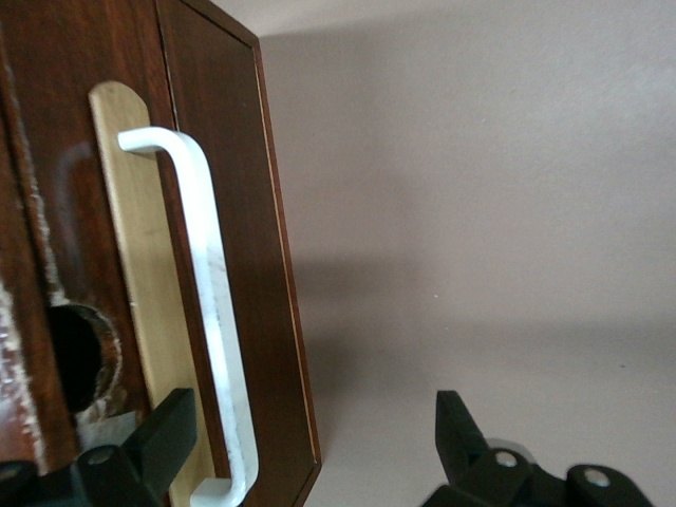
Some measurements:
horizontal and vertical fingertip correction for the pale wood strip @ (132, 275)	Left 0.074 m, up 0.055 m.
